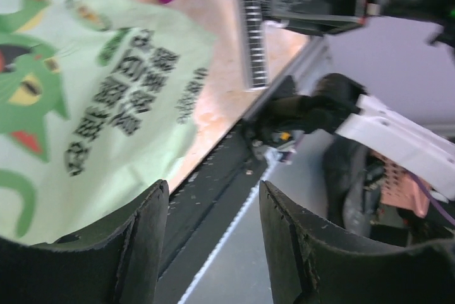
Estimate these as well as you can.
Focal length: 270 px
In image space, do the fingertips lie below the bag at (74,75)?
yes

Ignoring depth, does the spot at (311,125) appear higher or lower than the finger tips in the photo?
higher

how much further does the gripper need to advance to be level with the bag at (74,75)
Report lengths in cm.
11.7 cm

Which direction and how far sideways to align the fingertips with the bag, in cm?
11.9 cm to the left

